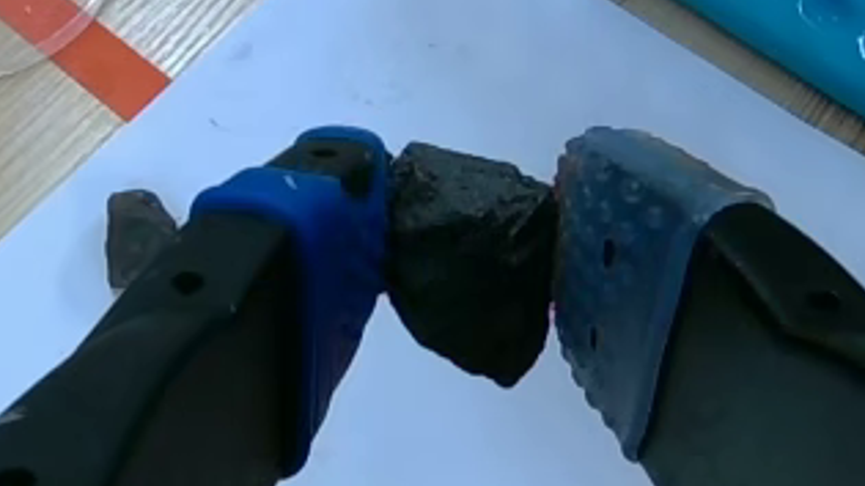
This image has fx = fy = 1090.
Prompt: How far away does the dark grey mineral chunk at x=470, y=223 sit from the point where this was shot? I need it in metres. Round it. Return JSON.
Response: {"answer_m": 0.14}

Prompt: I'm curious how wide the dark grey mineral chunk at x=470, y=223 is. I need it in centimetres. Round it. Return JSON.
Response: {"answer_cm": 2}

